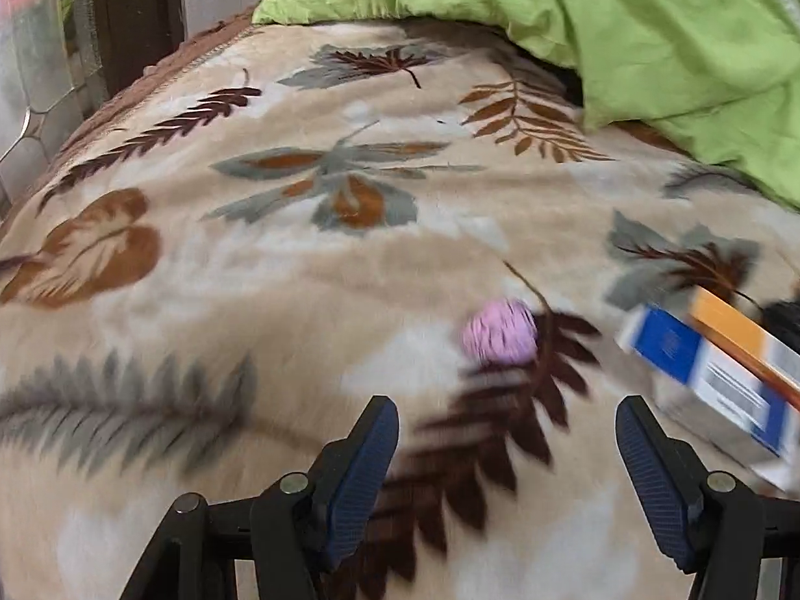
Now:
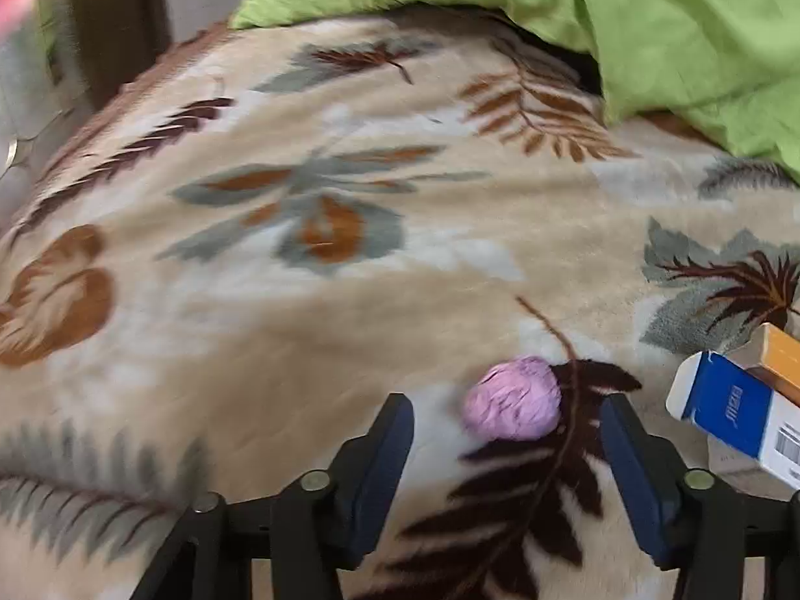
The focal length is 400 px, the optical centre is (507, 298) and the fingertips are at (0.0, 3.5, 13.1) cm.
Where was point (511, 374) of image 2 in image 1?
[501, 310]
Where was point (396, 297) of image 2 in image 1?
[413, 255]
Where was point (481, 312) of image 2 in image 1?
[477, 271]
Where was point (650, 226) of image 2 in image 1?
[615, 216]
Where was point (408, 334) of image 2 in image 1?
[422, 282]
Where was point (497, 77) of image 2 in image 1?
[494, 87]
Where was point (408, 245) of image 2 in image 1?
[420, 218]
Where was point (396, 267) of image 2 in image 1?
[413, 233]
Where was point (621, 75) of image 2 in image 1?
[601, 90]
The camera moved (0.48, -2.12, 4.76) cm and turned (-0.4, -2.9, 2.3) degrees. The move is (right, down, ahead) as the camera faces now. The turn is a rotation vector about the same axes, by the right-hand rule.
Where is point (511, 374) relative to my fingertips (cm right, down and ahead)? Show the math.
Same point in image 1: (501, 310)
Lens distortion: small
With the camera's turn undone = (501, 310) rotated by (0.4, 2.9, -2.3) degrees = (522, 307)
Parallax in y = 307 - 374 = -67 px
Pixels from centre = 307 - 298 = 9 px
Depth = (focal length * move down - pixels from centre * move ahead) / parallax = (400 * (-2.12) - 9 * 4.76) / (-67) = (-848 - 42.84) / (-67) = -890.84 / (-67) = 13.3 cm
Right of the camera = (x - centre x) * depth / focal length = (511 - 507) * 13.3 / 400 = 0.1 cm
Down from the camera = (y - centre y) * depth / focal length = (374 - 298) * 13.3 / 400 = 2.5 cm
Offset = (right, down, depth) - fingertips = (0.1, 2.5, 13.3) - (0.0, 3.5, 13.1) = (0.1, -1.0, 0.2) cm
Between the fingers? yes
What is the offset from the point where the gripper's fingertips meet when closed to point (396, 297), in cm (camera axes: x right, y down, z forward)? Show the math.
Same point in image 1: (413, 255)
Lens distortion: small
With the camera's turn undone = (413, 255) rotated by (0.4, 2.9, -2.3) degrees = (432, 256)
Parallax in y = 256 - 297 = -41 px
Pixels from centre = 256 - 298 = -42 px
Depth = (focal length * move down - pixels from centre * move ahead) / parallax = (400 * (-2.12) - (-42) * 4.76) / (-41) = (-848 - (-199.92)) / (-41) = -648.08 / (-41) = 15.8 cm
Right of the camera = (x - centre x) * depth / focal length = (396 - 507) * 15.8 / 400 = -4.4 cm
Down from the camera = (y - centre y) * depth / focal length = (297 - 298) * 15.8 / 400 = 0.0 cm
Offset = (right, down, depth) - fingertips = (-4.4, 0.0, 15.8) - (0.0, 3.5, 13.1) = (-4.4, -3.5, 2.7) cm
Between the fingers? no
